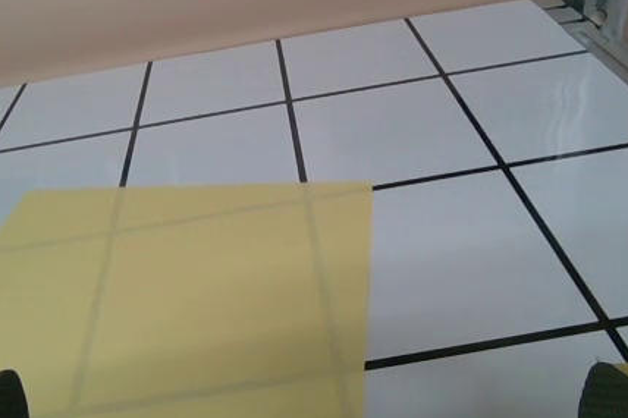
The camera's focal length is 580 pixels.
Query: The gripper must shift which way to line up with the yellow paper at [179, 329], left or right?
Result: Aligning the TCP with the yellow paper at [179, 329] requires a shift to the left.
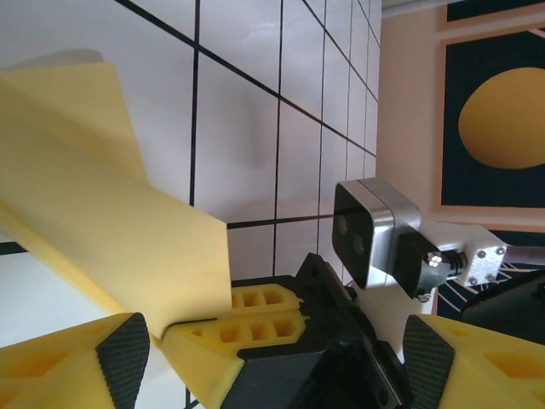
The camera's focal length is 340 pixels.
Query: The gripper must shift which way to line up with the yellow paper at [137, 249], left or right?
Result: Aligning the TCP with the yellow paper at [137, 249] requires a shift to the left.
